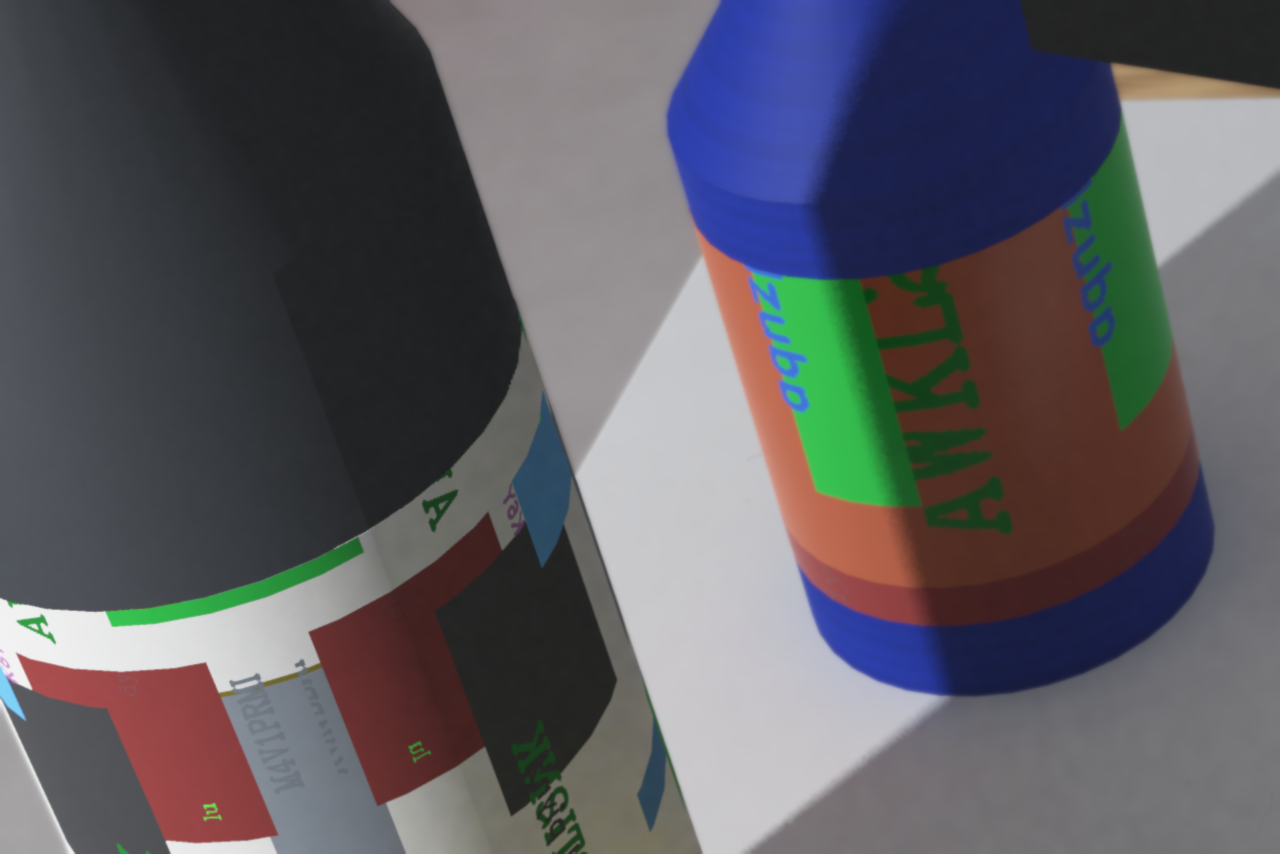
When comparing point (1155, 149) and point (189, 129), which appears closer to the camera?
point (189, 129)

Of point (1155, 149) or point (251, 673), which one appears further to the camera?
point (1155, 149)

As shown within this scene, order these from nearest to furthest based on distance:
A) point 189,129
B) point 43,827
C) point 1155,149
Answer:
1. point 189,129
2. point 1155,149
3. point 43,827

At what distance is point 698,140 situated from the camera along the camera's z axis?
0.598 m

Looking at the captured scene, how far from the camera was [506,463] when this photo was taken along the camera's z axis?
466mm

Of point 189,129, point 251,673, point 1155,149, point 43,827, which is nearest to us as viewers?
point 189,129

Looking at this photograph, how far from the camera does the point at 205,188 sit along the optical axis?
428 mm

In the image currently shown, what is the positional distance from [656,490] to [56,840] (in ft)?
3.709

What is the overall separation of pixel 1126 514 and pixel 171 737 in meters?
0.208

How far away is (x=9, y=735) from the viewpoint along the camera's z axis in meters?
1.860

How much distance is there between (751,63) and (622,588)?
0.410 ft

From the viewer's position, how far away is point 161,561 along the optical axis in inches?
17.56

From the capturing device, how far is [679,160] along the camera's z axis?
603 mm

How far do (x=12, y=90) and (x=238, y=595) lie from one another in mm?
64

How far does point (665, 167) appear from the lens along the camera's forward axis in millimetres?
2113

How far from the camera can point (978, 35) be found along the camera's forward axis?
22.94 inches

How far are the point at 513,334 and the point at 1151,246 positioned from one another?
0.178m

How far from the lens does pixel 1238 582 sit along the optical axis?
0.641 meters

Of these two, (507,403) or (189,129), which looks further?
(507,403)

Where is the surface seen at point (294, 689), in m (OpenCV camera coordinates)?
(-0.040, 0.030, 0.457)

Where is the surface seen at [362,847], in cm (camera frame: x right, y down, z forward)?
(-3.3, 5.0, 47.2)

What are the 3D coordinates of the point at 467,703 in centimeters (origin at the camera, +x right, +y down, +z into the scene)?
(-2.0, 3.2, 46.9)

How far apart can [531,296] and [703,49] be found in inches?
56.86
